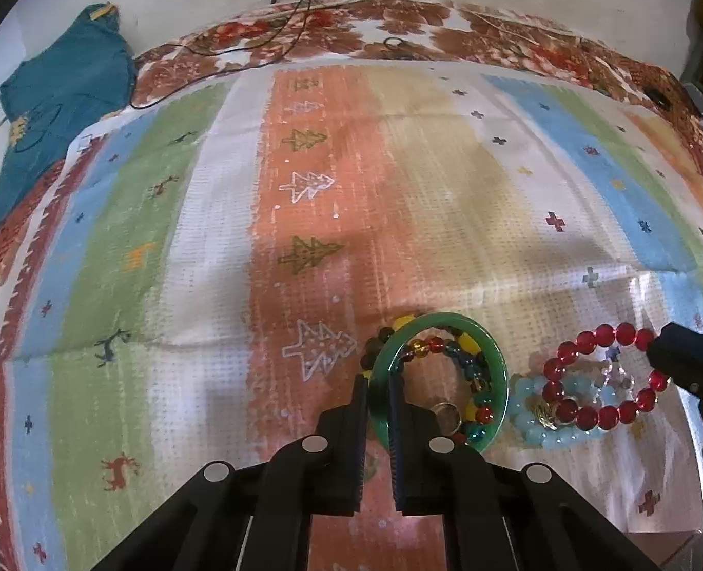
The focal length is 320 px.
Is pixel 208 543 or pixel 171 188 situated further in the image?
pixel 171 188

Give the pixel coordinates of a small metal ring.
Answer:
[446,414]

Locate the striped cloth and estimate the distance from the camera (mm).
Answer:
[320,200], 228 mm

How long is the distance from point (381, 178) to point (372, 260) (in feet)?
0.27

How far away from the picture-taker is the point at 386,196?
22.9 centimetres

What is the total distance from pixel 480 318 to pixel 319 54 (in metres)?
0.49

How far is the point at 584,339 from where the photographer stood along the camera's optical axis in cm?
12.8

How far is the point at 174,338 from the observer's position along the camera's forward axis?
0.17 m

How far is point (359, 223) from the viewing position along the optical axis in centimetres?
21.5

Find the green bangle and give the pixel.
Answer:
(494, 359)

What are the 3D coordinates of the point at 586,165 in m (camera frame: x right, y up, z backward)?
(0.256, 0.140, -0.260)

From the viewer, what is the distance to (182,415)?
0.15 meters

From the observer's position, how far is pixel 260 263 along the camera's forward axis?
20.0 centimetres

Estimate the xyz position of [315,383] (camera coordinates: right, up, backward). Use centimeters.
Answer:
(-1.9, -5.1, -16.0)

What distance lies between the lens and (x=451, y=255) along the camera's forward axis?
19.6 cm

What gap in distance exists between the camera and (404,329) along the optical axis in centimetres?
13.0

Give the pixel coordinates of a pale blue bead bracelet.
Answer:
[520,408]

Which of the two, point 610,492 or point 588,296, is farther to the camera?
point 588,296

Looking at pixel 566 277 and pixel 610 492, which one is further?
pixel 566 277

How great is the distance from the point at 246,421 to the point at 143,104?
558mm

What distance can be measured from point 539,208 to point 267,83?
364 millimetres
